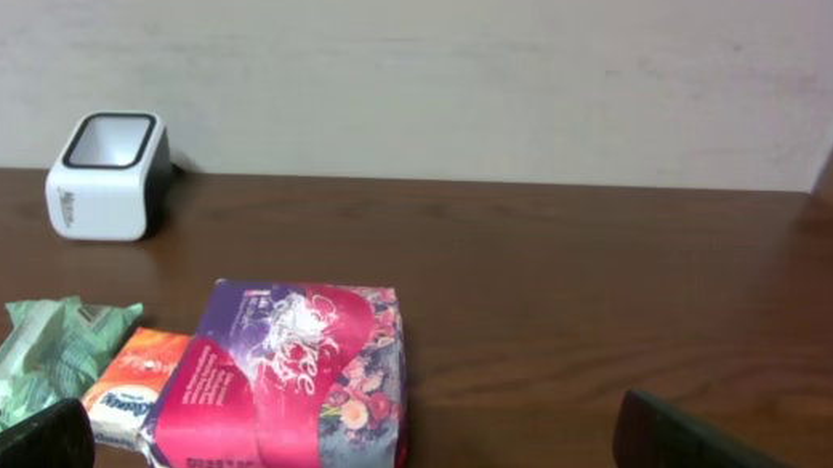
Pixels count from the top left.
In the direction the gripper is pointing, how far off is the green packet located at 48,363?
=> 162 millimeters
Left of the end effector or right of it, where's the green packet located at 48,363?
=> Left
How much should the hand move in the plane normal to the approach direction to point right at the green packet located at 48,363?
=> Left 165 millimeters and down 102 millimeters
